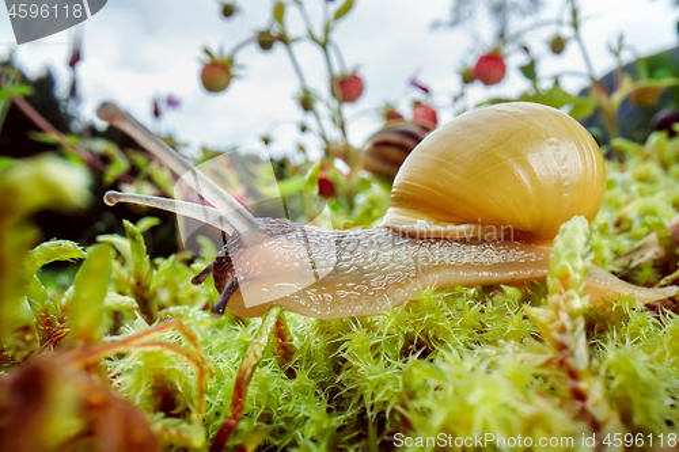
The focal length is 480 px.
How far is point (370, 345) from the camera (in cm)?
3.5
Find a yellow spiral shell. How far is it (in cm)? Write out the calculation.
Pixel: (499, 175)
Edge pixels: (393, 194), (602, 156)
Size in the image = sqrt((602 - 393)**2 + (194 - 156)**2) = 212 px
True size ~ 2.0 cm
Depth = focal length * true size / size in the image = 480 * 2.0 / 212 = 4.5 cm
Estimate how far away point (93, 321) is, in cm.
2.4
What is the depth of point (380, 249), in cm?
4.5
